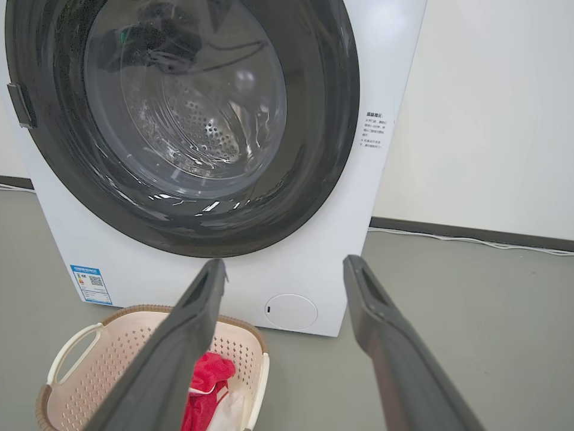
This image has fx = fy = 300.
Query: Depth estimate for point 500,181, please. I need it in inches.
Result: 35.0 inches
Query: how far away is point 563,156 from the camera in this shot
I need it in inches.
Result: 32.6 inches
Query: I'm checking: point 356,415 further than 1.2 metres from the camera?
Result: nope
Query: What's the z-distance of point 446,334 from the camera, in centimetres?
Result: 67.4 centimetres
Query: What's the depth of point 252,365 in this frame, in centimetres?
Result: 49.0 centimetres
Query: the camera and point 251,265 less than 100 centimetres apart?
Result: yep
